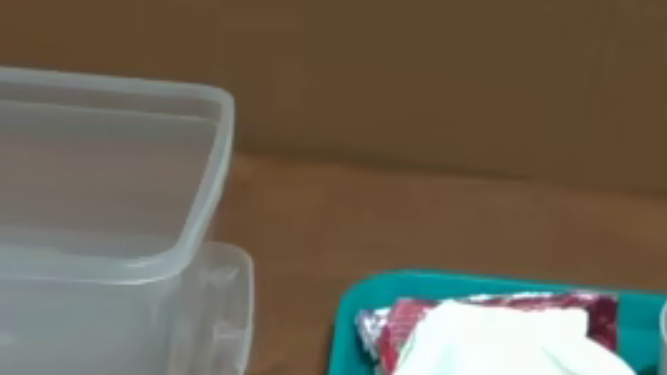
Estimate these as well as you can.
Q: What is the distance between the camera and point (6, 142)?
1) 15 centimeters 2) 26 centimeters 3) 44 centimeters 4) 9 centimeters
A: 3) 44 centimeters
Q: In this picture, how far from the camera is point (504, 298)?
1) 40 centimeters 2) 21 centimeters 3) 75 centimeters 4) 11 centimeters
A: 1) 40 centimeters
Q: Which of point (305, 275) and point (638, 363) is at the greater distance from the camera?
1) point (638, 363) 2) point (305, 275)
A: 2) point (305, 275)
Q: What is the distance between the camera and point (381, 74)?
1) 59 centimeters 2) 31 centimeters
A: 1) 59 centimeters
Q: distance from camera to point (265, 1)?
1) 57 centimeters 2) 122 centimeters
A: 1) 57 centimeters
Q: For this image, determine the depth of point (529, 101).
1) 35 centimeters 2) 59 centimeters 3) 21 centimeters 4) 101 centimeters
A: 2) 59 centimeters
